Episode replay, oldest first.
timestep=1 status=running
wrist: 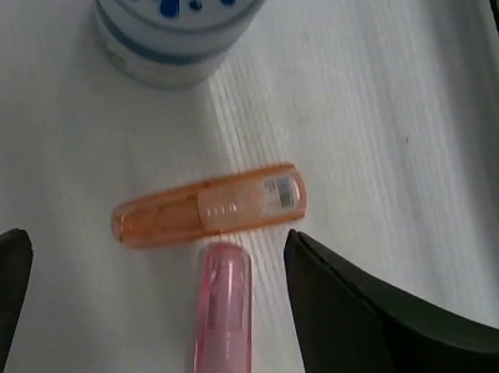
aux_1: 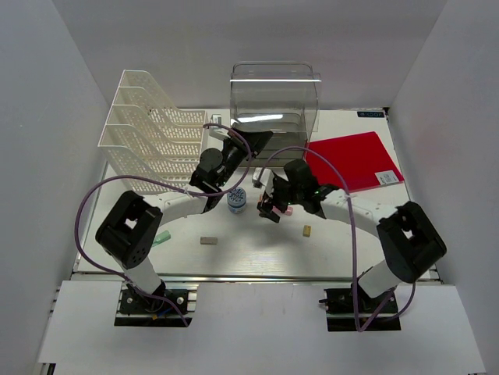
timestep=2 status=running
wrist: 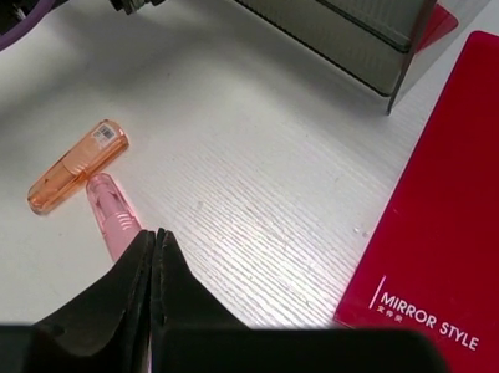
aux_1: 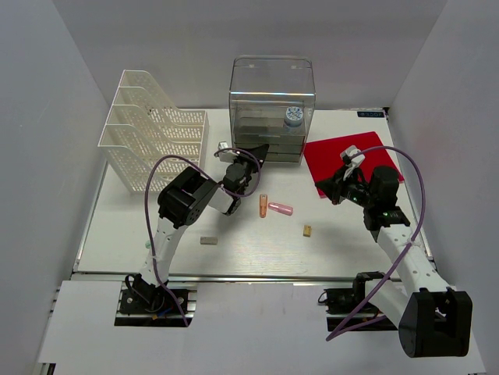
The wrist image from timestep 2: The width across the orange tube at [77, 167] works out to 0.03 meters.
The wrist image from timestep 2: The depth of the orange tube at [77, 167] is 0.35 meters.
